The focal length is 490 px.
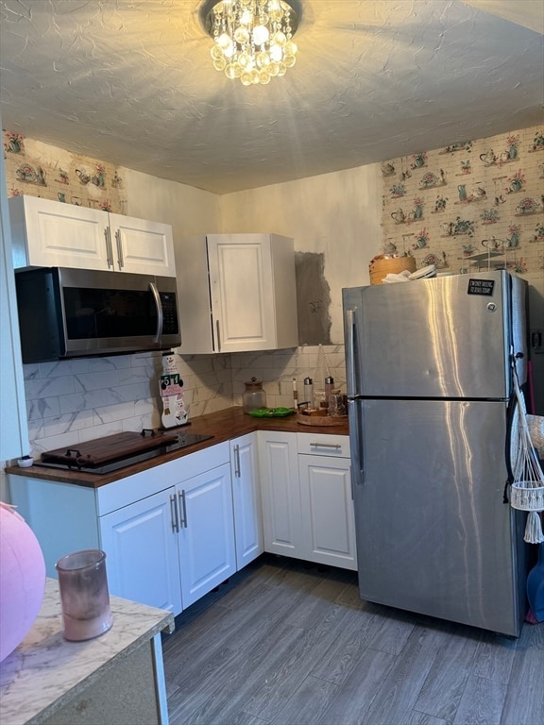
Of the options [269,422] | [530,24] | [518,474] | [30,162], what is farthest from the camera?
[269,422]

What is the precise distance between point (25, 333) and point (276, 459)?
150 cm

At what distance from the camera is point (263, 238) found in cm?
313

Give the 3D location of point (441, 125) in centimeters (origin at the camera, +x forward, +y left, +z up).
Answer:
(254, -87, 122)

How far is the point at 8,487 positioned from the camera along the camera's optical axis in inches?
88.9

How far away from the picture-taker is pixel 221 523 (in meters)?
2.66

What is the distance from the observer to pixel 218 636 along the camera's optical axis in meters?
2.36

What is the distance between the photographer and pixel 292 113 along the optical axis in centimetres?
230

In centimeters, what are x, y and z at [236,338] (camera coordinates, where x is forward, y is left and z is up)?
(311, 22, 15)

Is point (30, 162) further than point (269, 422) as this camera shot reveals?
No

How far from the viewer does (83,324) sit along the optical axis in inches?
85.4

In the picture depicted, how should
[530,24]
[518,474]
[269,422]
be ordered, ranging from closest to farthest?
[530,24] → [518,474] → [269,422]

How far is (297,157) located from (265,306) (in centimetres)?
91

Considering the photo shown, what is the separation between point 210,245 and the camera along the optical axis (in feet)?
9.94

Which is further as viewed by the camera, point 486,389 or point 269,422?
point 269,422

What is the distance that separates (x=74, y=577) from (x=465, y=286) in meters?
1.81

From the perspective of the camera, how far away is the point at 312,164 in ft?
10.0

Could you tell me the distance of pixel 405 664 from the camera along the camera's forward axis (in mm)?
2102

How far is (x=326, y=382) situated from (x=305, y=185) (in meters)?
1.36

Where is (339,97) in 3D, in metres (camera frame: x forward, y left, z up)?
(2.16, -0.30, 1.16)

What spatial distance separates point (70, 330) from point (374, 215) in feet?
6.54

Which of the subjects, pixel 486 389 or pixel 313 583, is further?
pixel 313 583

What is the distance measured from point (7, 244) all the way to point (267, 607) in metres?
2.16
